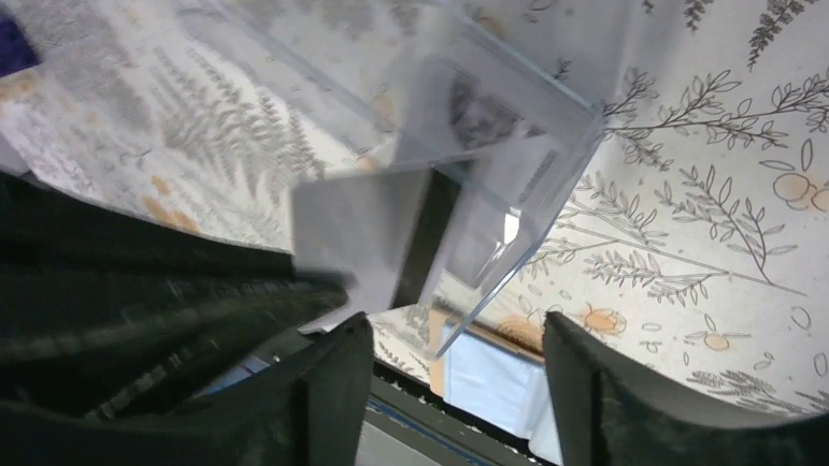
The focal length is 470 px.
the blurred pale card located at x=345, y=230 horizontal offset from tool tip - 32 millimetres to the left
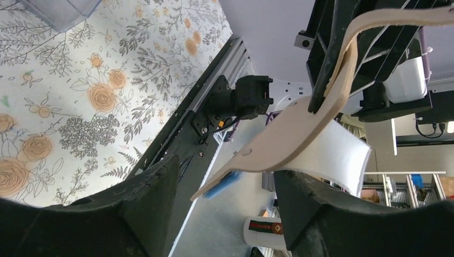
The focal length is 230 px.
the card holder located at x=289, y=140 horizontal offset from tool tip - 35 millimetres to the right
